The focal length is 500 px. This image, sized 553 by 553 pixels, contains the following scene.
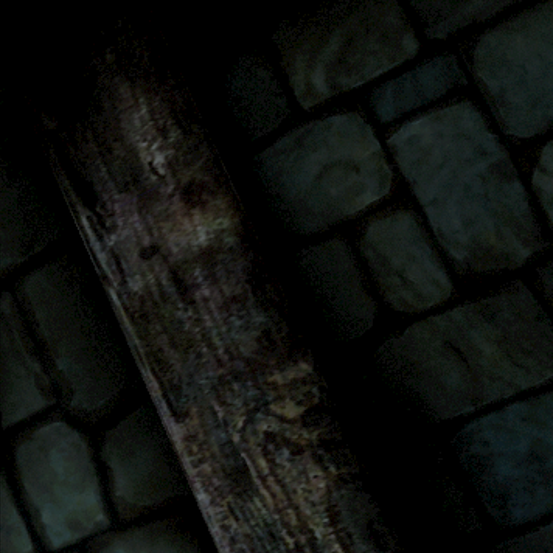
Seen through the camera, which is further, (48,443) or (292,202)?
(292,202)

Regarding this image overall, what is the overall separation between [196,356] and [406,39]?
3.53 feet

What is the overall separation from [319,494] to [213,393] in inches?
10.8

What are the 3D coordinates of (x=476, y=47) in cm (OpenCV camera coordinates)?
(57, -66, 135)

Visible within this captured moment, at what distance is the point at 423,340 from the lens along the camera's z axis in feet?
4.81

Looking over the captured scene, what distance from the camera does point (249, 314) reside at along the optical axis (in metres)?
0.99

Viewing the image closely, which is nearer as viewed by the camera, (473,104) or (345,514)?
(345,514)

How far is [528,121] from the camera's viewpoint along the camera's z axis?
1337mm

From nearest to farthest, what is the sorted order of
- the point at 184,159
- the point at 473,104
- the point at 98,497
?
the point at 184,159, the point at 98,497, the point at 473,104

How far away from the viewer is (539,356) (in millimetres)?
1396

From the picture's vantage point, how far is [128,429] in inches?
42.9

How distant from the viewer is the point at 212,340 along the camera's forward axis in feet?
3.31

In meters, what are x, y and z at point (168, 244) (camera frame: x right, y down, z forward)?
(-0.22, -0.07, 1.01)

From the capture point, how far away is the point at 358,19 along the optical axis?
140 cm

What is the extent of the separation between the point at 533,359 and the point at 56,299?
124 centimetres

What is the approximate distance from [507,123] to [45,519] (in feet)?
4.93

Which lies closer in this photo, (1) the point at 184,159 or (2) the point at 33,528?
(1) the point at 184,159

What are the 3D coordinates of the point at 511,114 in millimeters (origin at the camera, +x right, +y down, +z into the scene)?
(665, -460, 1342)

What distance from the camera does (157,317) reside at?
3.37 ft

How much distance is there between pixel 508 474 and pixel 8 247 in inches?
56.5

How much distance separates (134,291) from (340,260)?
0.67 m

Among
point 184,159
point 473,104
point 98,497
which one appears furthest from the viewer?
point 473,104

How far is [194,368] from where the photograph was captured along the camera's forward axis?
1.02m
